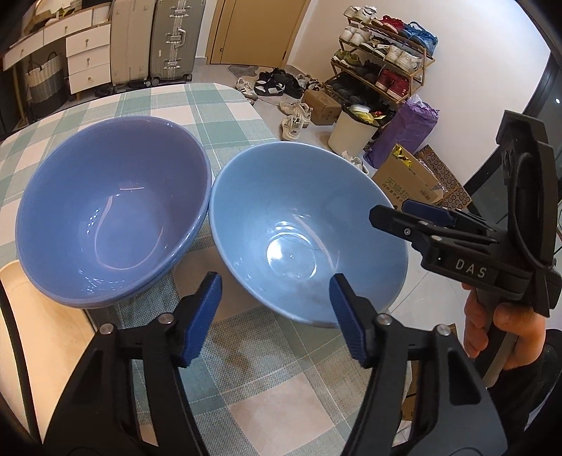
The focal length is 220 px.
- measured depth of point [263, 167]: 21.8 centimeters
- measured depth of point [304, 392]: 16.7 centimeters
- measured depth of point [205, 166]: 16.7 centimeters
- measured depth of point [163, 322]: 6.8 centimeters
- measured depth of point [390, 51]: 109.8 centimeters
